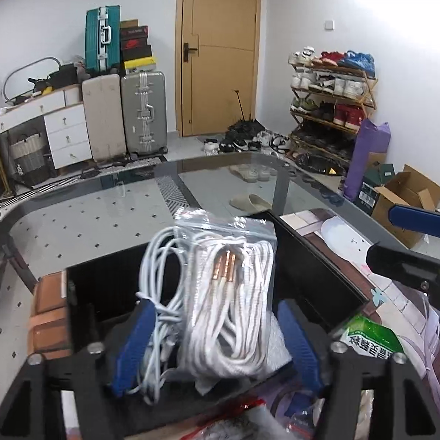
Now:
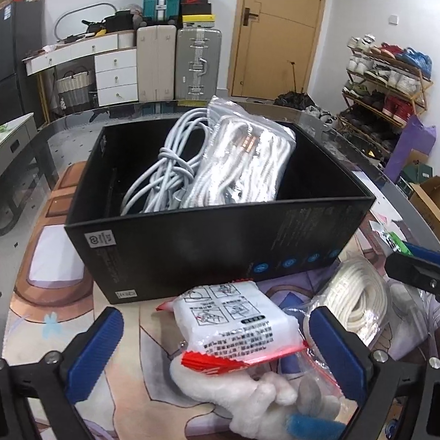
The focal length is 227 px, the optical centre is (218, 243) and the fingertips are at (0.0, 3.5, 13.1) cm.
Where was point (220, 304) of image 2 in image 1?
out of view
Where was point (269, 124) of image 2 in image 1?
[244, 226]
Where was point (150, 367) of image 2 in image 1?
out of view
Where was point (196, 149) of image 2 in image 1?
[174, 280]
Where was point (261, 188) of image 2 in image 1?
[254, 324]
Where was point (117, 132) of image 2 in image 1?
[83, 273]
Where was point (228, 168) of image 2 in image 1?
[216, 310]
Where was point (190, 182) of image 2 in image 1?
[179, 329]
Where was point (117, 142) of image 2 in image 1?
[87, 280]
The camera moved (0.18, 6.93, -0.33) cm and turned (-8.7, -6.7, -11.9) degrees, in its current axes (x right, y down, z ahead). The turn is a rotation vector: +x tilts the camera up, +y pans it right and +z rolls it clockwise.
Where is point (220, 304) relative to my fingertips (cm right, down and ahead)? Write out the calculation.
Same point in image 1: out of view, so can't triangulate
Depth by eye ~ 11.2 cm
Right of the camera = (x - centre x) * depth / focal length = (220 - 218) * 11.2 / 227 = 0.1 cm
Down from the camera = (y - centre y) * depth / focal length = (304 - 243) * 11.2 / 227 = 3.0 cm
From the fingertips = (right, down, depth) - fingertips = (0.1, 3.0, 11.2) - (0.0, 3.5, 13.1) = (0.1, -0.5, -1.9) cm
If I closed now, would that point be between the fingertips? yes
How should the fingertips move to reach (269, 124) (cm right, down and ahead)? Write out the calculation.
Same point in image 1: (244, 226)
Lens distortion: too large to triangulate
Depth by eye ~ 17.0 cm
Right of the camera ~ 4.3 cm
Down from the camera ~ -10.0 cm
From the fingertips = (right, down, depth) - fingertips = (4.3, -10.0, 17.0) - (0.0, 3.5, 13.1) = (4.3, -13.5, 3.9) cm
If I closed now, would that point be between the fingertips? no
